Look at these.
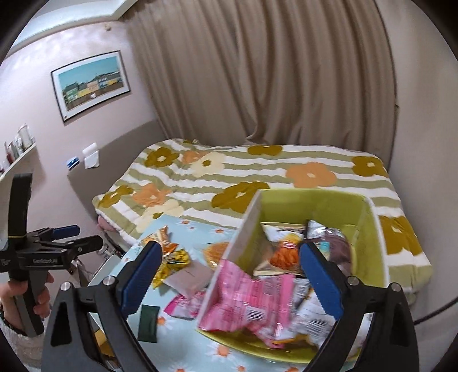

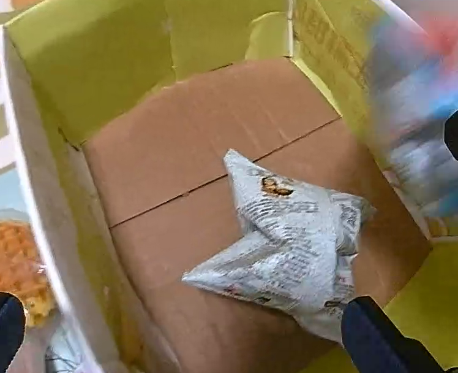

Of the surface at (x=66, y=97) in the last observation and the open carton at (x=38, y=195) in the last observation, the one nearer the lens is the open carton at (x=38, y=195) in the last observation.
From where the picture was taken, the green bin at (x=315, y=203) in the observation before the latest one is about 369 mm away.
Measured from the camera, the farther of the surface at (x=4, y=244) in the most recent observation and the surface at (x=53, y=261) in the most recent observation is the surface at (x=4, y=244) in the most recent observation.
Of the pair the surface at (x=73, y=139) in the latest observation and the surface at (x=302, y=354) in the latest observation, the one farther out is the surface at (x=73, y=139) in the latest observation.
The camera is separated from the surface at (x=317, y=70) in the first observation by 957 mm.
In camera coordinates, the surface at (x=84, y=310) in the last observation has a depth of 157 mm.
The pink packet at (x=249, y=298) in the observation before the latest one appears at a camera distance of 207 mm.
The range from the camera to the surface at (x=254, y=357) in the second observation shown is 266 mm.
